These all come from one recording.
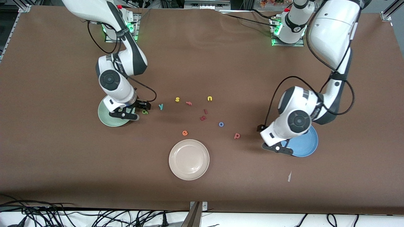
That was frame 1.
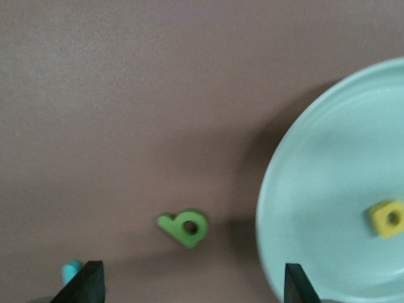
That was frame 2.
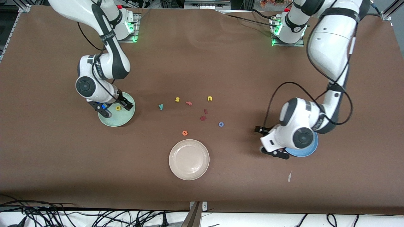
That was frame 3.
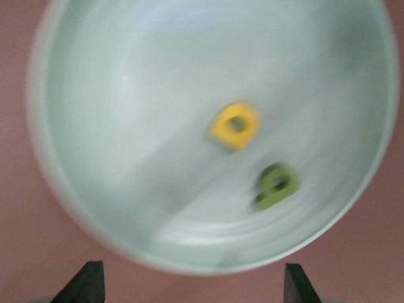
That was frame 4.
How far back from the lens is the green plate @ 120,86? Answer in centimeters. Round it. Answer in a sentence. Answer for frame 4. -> Relative to the camera, the green plate @ 120,86 sits at a depth of 18 cm.
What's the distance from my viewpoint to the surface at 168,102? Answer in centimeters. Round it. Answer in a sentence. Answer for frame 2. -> Seen from the camera, the surface at 168,102 lies at a depth of 21 cm.
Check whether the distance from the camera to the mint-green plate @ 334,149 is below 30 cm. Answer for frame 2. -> yep
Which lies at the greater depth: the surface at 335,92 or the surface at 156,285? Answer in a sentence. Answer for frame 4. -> Looking at the surface at 335,92 and the surface at 156,285, the one further back is the surface at 156,285.
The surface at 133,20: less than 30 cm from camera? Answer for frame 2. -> yep
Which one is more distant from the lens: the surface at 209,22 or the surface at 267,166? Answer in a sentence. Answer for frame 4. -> Out of the surface at 209,22 and the surface at 267,166, the one further from the camera is the surface at 267,166.
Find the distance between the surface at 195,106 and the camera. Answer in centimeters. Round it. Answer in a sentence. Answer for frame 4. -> Along the camera's viewing axis, the surface at 195,106 is 19 cm out.
